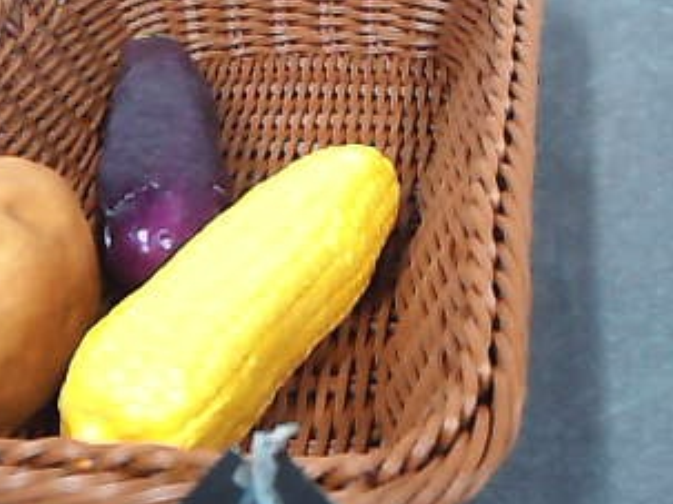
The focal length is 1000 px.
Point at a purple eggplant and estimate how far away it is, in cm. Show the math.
Location: (163, 163)
Endpoints: (100, 165), (222, 156)
Apparent size = √((222 − 100)² + (165 − 156)²) = 122 px
True size ≈ 3.7 cm
Depth = focal length × true size / apparent size = 1000 × 3.7 / 122 = 30.3 cm
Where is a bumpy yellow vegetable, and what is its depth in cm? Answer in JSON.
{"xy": [183, 367], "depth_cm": 22.4}
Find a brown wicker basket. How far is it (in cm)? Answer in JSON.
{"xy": [365, 18], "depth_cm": 39.9}
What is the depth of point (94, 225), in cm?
34.3
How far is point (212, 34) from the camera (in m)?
0.41
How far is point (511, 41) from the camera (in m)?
0.29
